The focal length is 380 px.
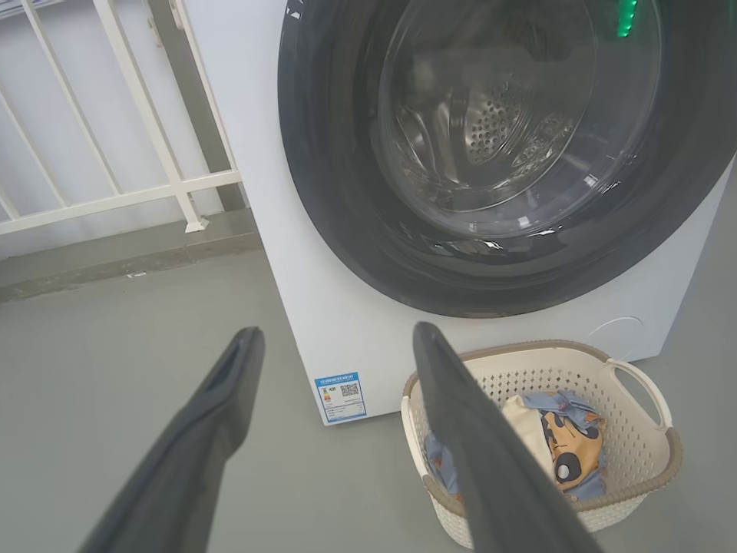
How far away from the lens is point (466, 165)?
46.1 cm

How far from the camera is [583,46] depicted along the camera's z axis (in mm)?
397

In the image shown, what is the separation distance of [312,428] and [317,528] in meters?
0.155

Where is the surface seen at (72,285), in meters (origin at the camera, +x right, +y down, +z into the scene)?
(-0.917, 0.029, 1.104)

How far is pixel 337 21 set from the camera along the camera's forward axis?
0.994 feet

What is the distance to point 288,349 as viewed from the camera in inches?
31.08

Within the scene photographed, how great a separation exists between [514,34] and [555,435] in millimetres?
472

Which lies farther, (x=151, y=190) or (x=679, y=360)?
(x=151, y=190)

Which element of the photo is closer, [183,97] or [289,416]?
[289,416]

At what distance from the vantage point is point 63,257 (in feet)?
3.813

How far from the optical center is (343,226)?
0.392 meters

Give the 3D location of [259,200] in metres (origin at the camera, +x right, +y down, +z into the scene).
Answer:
(-0.116, -0.080, 0.391)

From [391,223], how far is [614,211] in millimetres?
258

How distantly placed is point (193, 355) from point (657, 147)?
34.26 inches

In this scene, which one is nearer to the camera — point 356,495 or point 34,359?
point 356,495

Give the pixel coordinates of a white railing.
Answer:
[130,78]

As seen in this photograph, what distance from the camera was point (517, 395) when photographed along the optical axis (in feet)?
1.815

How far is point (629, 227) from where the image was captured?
1.456 feet
